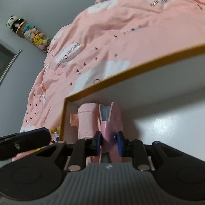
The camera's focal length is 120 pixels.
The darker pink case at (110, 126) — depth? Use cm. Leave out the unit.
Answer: 13.8
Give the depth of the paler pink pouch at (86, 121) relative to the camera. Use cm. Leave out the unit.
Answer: 16.5
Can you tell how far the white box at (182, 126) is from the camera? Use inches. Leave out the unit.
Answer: 6.7
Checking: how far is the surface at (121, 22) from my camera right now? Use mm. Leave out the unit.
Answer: 431
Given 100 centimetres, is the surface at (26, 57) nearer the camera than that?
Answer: no
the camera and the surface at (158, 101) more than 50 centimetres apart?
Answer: no
